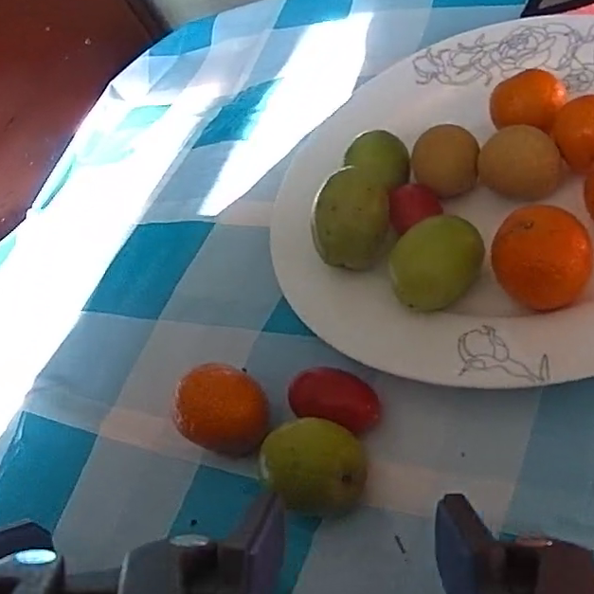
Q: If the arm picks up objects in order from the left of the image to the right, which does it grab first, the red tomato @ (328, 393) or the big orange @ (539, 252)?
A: the red tomato
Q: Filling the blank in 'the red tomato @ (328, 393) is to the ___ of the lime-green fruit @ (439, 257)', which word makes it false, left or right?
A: right
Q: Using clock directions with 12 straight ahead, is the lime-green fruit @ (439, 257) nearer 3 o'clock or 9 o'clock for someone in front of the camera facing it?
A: 9 o'clock
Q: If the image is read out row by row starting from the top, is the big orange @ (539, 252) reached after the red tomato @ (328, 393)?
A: no
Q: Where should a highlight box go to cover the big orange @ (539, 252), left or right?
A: right
